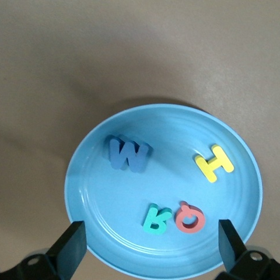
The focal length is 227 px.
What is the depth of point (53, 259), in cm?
11.1
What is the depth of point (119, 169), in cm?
23.6
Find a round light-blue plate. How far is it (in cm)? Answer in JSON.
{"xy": [96, 193], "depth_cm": 24.1}
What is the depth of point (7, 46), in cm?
20.8
